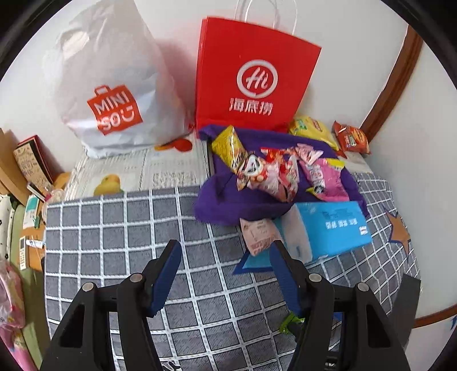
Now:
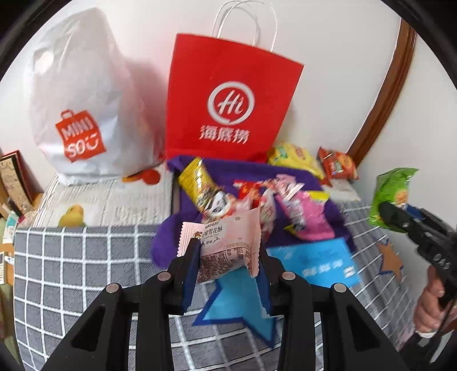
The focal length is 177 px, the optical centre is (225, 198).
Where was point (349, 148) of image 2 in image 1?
[362, 125]
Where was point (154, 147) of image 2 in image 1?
[185, 118]
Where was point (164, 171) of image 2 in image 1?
[195, 140]
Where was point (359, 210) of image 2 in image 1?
[371, 182]
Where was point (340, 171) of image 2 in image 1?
[354, 145]
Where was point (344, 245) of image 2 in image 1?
[358, 207]
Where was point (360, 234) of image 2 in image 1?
[372, 203]
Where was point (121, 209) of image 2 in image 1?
[158, 175]
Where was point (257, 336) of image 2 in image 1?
hidden
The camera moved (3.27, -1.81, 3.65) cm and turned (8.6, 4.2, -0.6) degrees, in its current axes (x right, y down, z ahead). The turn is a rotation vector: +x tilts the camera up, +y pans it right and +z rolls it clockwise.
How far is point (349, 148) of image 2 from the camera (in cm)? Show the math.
Same point in image 1: (362, 125)
Lens distortion: too large to triangulate
Depth by eye ≈ 57.7 cm
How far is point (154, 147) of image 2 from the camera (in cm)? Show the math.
Same point in image 1: (185, 118)
Lens distortion: too large to triangulate
Depth by eye ≈ 33.0 cm
